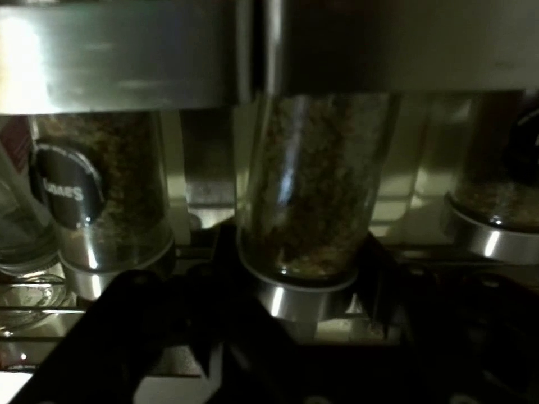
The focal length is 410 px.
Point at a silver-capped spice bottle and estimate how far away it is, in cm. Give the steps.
Pixel: (313, 196)
Opposite edges: (251, 164), (376, 194)
Apparent span = sqrt((376 - 251)^2 + (194 - 164)^2) = 129 px
Real span: about 3.9 cm
Depth = focal length * real span / apparent span = 410 * 3.9 / 129 = 12.4 cm
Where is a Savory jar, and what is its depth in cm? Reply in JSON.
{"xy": [121, 196], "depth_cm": 13.0}
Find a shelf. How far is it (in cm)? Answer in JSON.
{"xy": [413, 51], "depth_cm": 9.0}
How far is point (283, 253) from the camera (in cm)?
13.1
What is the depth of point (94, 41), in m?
0.094
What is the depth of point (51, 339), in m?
0.176
